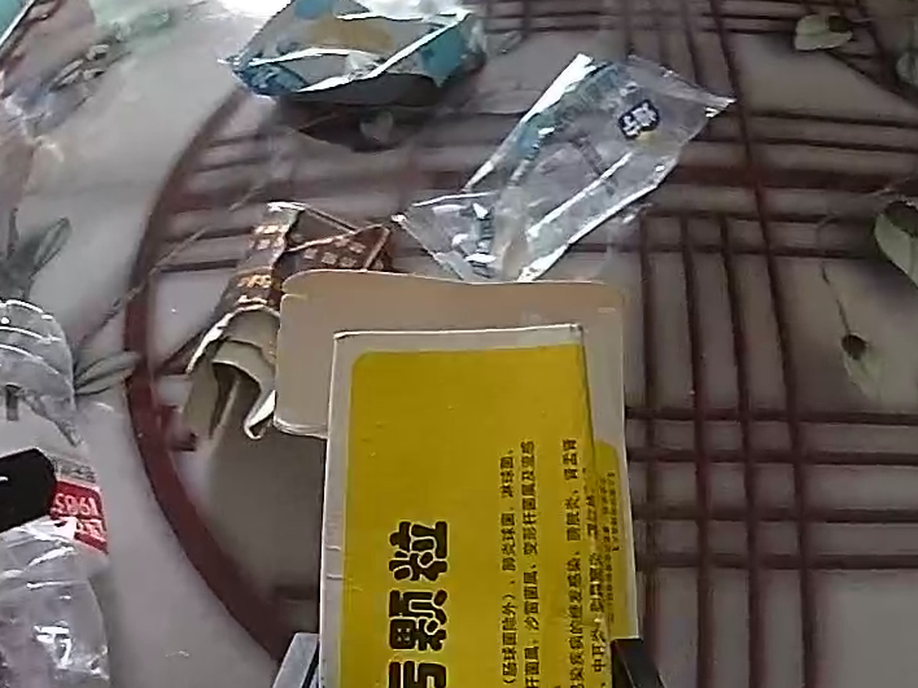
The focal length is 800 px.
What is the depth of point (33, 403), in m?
0.214
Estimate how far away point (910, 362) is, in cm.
22.3
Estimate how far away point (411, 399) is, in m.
0.115
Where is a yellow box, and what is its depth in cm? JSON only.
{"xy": [484, 679], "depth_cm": 10.2}
